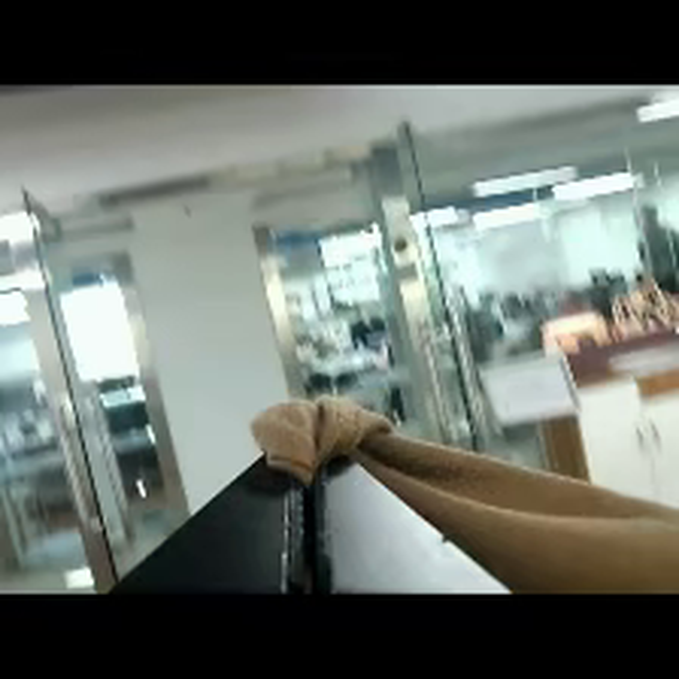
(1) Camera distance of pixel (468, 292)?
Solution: 2315 millimeters
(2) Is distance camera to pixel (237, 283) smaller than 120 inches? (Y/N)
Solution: Y
